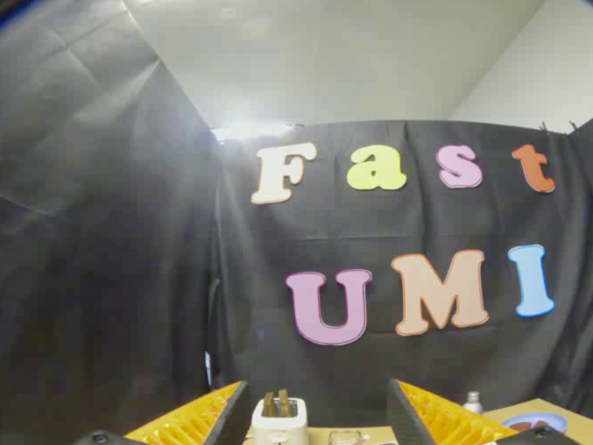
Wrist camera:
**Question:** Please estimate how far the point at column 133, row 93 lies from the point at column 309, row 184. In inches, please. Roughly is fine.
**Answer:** about 32 inches

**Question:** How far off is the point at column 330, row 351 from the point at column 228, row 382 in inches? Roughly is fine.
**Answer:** about 16 inches

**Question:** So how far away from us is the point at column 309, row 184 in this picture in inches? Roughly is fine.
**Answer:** about 48 inches

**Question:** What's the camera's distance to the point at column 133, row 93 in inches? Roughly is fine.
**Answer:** about 27 inches

